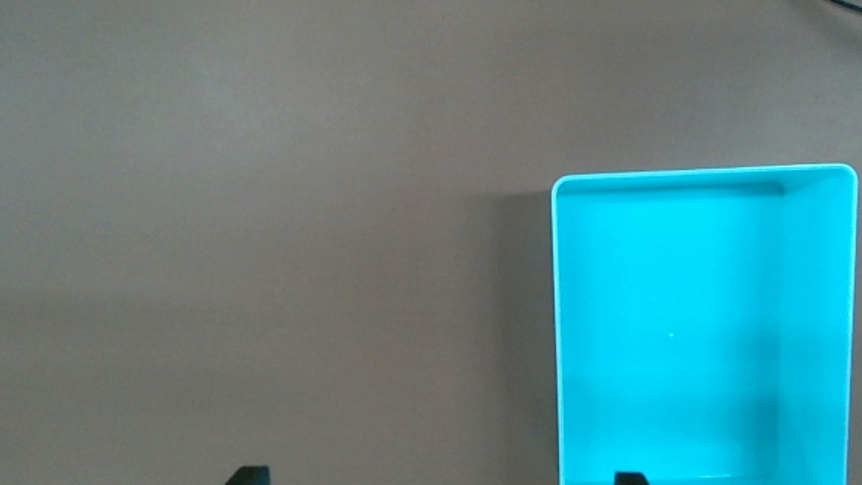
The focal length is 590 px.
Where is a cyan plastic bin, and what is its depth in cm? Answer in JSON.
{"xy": [704, 282], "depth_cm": 57.3}
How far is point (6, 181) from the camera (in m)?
0.579
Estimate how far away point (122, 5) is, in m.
0.555
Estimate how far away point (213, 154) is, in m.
0.571
